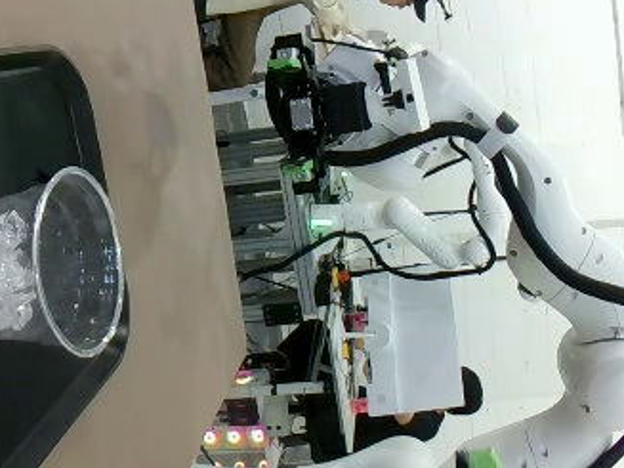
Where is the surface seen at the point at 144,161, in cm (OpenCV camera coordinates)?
(-17.3, -7.7, 69.6)

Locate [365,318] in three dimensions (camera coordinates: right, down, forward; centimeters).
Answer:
(22.4, 34.4, 282.2)

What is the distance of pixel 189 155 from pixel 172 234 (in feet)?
0.428

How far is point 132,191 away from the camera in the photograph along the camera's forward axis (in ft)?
2.166

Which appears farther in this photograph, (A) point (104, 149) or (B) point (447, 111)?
(B) point (447, 111)

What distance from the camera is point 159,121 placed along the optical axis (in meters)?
0.749

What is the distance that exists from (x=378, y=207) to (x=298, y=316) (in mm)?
536

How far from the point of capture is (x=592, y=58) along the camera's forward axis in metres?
3.833

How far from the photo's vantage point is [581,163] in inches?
158.39

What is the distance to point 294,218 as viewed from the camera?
99.41 inches

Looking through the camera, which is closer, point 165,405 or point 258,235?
point 165,405

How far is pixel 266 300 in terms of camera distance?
2890 mm

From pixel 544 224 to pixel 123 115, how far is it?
1.603 feet

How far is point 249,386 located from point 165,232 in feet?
7.234

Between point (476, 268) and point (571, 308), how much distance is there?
178.8 cm

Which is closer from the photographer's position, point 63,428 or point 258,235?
point 63,428

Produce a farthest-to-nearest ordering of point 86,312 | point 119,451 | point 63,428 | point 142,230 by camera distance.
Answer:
point 142,230, point 119,451, point 63,428, point 86,312

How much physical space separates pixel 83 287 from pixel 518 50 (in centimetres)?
396.2

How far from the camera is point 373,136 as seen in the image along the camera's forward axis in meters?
0.799

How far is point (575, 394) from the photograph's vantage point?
78.5 centimetres

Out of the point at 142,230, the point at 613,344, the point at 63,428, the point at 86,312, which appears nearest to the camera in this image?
the point at 86,312

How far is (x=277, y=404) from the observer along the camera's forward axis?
3039 millimetres

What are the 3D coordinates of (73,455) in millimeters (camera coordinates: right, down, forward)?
(-187, 172, 496)
